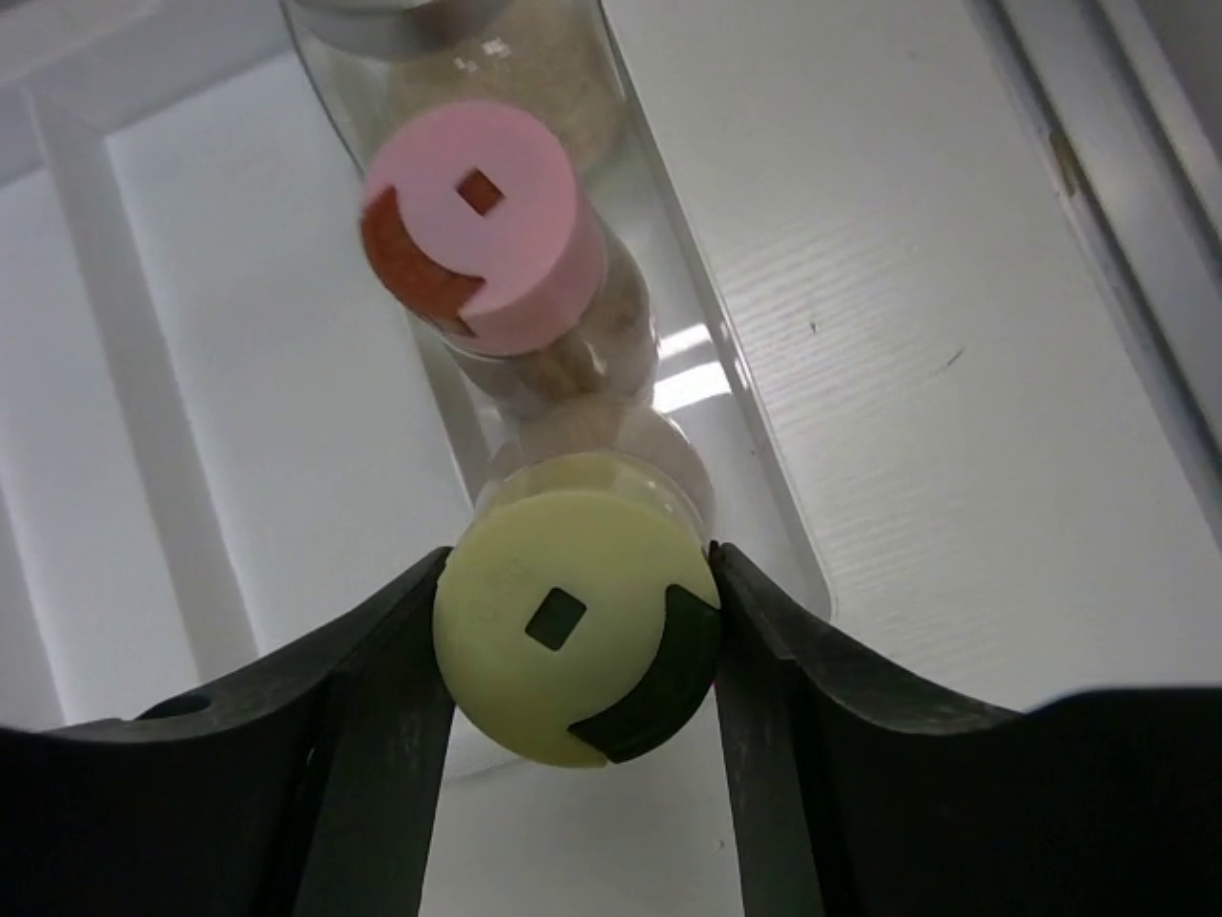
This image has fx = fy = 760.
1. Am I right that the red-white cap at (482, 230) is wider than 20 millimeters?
yes
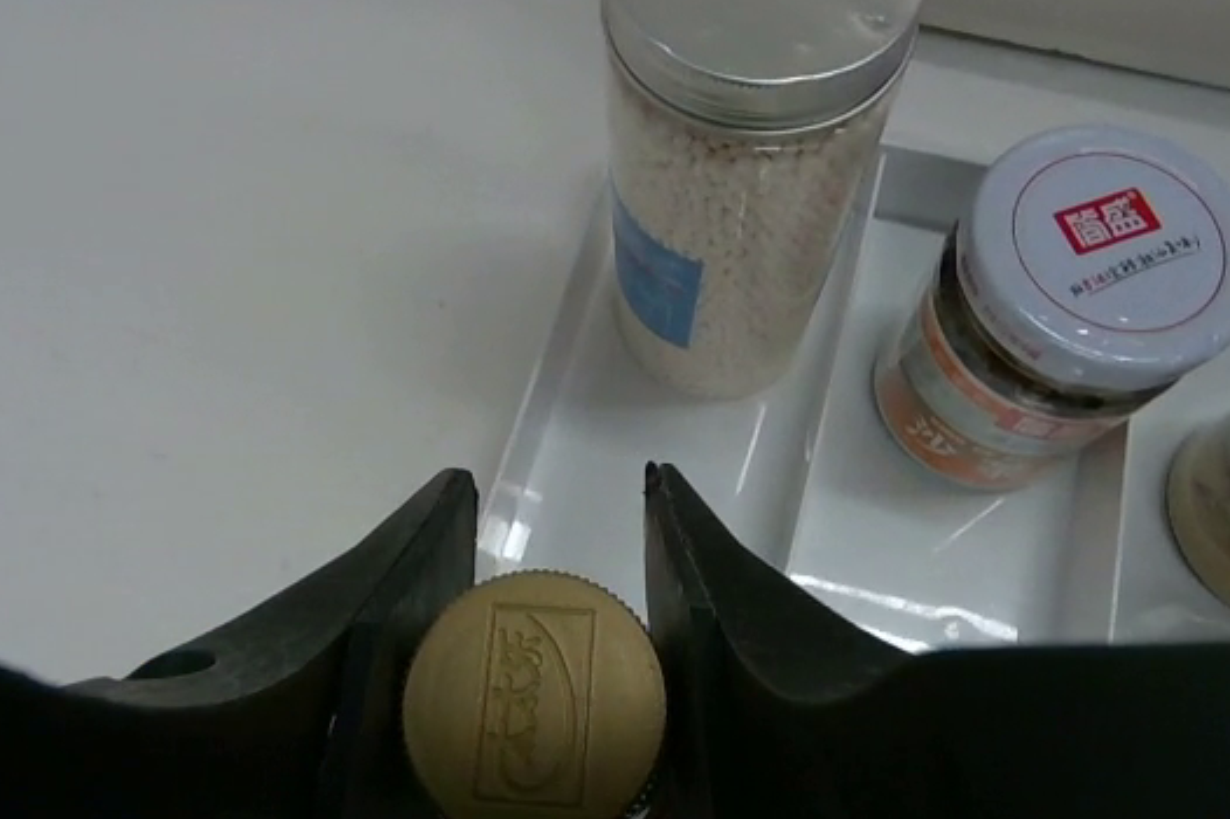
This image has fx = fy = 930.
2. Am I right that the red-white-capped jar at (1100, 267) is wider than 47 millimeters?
yes
